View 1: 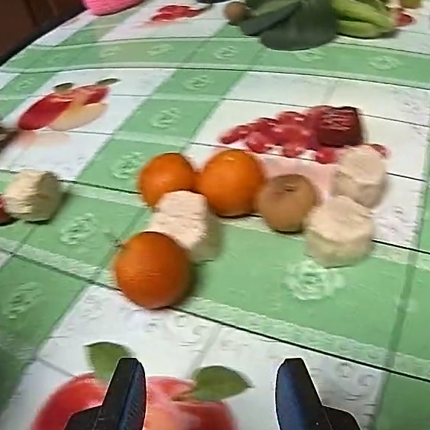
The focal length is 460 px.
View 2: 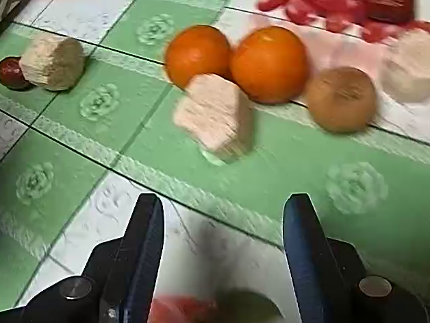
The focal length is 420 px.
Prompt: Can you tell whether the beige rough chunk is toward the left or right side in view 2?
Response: Left.

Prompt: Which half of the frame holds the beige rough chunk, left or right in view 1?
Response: Right.

